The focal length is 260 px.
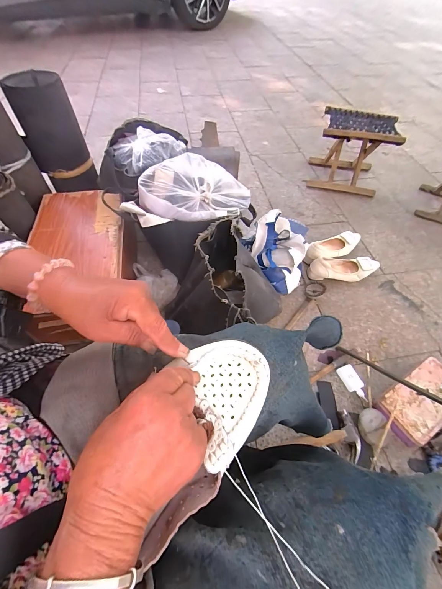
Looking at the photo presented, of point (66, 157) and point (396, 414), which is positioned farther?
point (66, 157)

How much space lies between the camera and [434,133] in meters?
1.28

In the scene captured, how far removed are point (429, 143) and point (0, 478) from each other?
1815 millimetres

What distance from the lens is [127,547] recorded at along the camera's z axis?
0.507 ft

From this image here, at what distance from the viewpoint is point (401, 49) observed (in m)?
1.66

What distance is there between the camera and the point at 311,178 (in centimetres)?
112.7

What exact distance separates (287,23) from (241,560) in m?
2.97

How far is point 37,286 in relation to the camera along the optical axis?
8.84 inches

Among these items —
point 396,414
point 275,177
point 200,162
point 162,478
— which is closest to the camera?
point 162,478

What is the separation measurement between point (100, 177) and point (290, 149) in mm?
905

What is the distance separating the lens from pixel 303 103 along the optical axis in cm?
148.6

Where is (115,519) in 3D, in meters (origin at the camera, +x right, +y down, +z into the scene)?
(-0.065, 0.138, 0.156)

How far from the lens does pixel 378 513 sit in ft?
0.64

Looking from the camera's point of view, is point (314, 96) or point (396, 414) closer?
point (396, 414)

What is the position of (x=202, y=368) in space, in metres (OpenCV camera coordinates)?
(-0.018, 0.072, 0.251)

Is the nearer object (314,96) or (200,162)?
(200,162)

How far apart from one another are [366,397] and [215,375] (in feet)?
1.89

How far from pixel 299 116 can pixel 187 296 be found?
1.40 m

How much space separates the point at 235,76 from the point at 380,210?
145.6 centimetres

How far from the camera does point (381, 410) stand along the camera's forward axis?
23.43 inches

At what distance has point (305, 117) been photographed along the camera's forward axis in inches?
56.03

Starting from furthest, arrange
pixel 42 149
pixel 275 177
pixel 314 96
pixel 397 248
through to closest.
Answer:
pixel 314 96 > pixel 275 177 > pixel 397 248 > pixel 42 149

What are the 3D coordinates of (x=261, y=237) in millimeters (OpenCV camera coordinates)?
(118, -165, 740)
